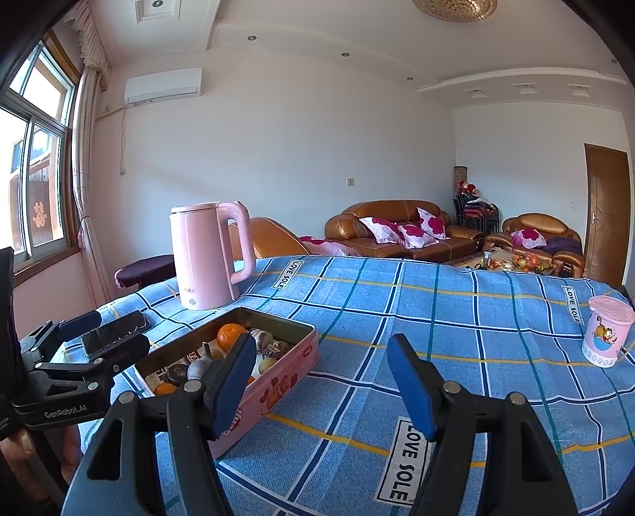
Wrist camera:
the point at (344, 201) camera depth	283 cm
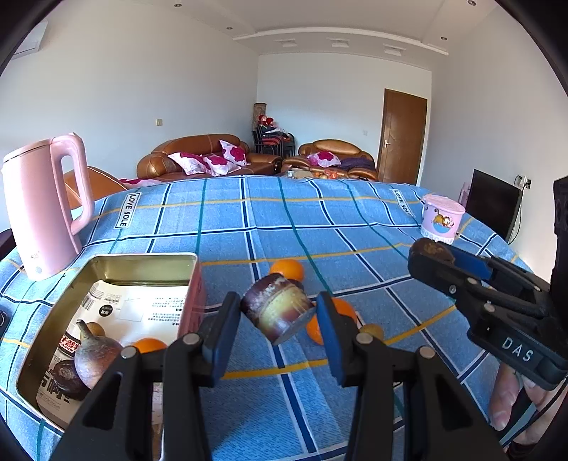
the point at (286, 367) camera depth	16 cm
